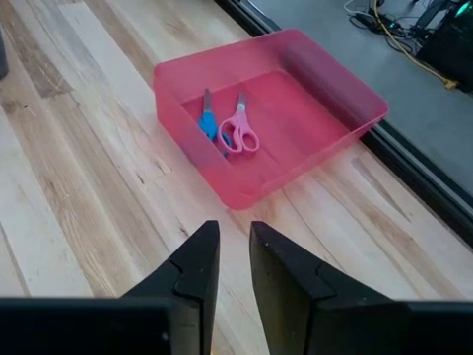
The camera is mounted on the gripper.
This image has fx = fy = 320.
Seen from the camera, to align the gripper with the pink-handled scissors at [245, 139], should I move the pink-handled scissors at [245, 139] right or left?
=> Left.
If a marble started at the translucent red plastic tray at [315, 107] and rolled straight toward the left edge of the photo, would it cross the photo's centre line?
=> Yes.
